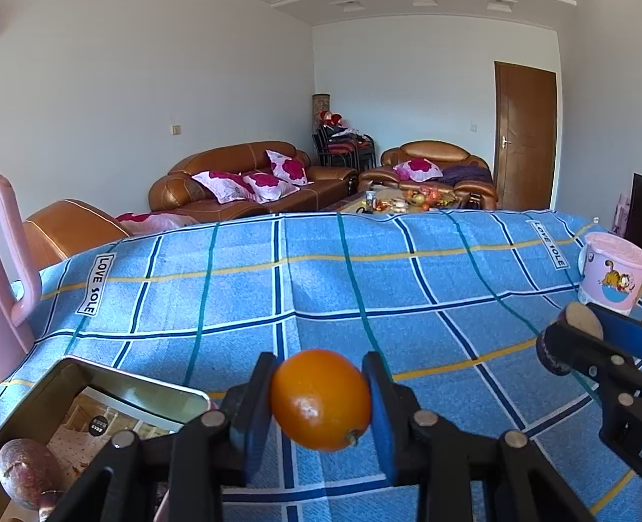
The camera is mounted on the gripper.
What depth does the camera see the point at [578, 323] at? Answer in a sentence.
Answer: The point at [578, 323] is at a depth of 11.4 centimetres.
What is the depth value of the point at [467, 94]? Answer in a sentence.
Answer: The distance from the camera to the point at [467, 94] is 325.6 centimetres.
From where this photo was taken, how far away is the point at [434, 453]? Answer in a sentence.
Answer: Judging by eye, the point at [434, 453] is 6.1 centimetres from the camera.
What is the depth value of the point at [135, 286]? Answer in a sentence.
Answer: Relative to the camera, the point at [135, 286] sits at a depth of 30.4 centimetres.
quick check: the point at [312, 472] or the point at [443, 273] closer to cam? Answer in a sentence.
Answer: In this photo, of the point at [312, 472] and the point at [443, 273], the one closer to the camera is the point at [312, 472].
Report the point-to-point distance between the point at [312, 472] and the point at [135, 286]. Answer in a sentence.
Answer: The segment joining the point at [312, 472] and the point at [135, 286] has a length of 28.0 centimetres.
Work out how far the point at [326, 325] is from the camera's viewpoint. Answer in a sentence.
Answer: The range from the camera to the point at [326, 325] is 26.2 centimetres.
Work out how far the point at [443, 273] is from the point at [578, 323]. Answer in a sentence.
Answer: Measured in 3D, the distance from the point at [443, 273] to the point at [578, 323] is 21.6 centimetres.
